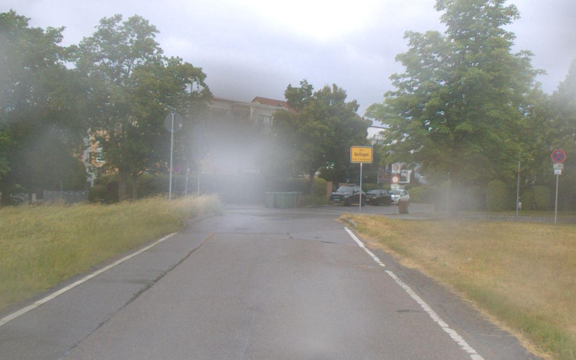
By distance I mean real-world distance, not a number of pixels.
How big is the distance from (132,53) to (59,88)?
4055 millimetres

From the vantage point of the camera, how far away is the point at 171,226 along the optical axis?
19344 millimetres

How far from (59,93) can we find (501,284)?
31.6m

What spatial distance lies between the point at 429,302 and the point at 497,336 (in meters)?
1.85

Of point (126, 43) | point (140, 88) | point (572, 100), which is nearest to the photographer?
point (140, 88)

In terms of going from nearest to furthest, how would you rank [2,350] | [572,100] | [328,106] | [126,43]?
[2,350]
[126,43]
[572,100]
[328,106]

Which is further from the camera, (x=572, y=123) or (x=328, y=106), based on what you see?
(x=328, y=106)

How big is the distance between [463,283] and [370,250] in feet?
16.1

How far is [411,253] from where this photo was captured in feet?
46.3

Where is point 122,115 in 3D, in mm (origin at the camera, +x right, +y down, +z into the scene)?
(-8242, -3059, 36574)

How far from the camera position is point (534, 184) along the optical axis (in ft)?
181

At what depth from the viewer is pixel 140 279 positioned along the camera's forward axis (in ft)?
35.0

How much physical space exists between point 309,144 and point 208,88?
13.6 m

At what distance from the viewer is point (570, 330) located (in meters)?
6.77

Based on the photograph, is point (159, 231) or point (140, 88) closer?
point (159, 231)

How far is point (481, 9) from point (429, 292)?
22.8m

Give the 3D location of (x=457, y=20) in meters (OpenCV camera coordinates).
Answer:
(7.31, -6.54, 31.04)

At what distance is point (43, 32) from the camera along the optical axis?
145ft

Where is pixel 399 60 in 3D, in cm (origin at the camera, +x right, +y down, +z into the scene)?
(477, -483, 3074)

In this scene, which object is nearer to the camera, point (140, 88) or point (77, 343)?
point (77, 343)

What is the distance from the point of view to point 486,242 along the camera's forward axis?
16.3m

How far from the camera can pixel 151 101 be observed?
37099mm

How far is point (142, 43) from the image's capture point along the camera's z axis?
37778 mm
